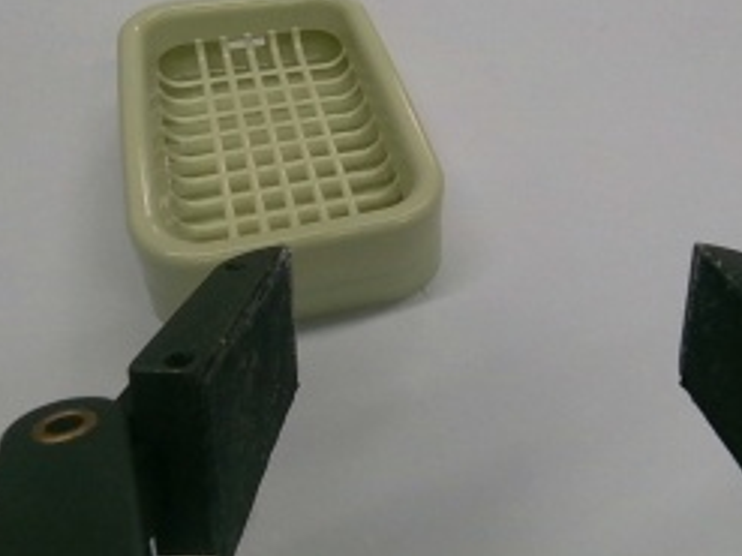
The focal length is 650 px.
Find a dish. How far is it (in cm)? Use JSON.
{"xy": [277, 142], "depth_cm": 21.0}
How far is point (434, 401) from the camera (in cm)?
17.4
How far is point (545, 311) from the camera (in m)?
0.20
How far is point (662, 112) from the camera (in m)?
0.26
